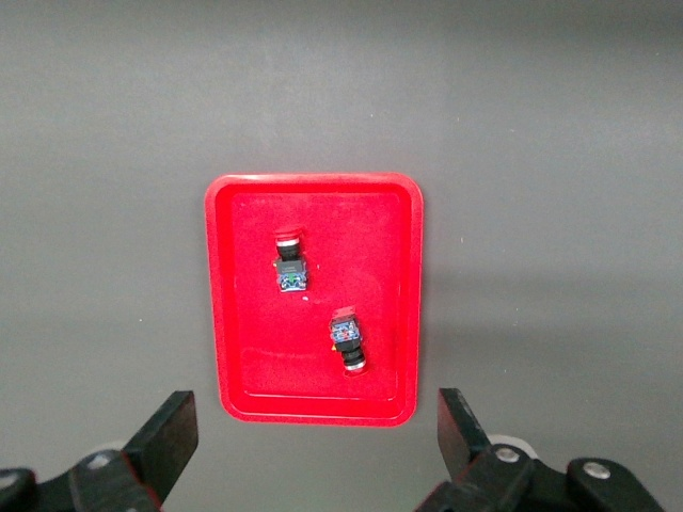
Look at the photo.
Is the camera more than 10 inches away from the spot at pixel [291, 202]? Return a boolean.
True
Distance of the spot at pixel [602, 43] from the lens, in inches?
18.2
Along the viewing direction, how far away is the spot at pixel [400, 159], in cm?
50.5
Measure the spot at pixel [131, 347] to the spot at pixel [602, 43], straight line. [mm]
710
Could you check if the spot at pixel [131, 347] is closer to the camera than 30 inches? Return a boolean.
True
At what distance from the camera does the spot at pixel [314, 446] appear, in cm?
59.6
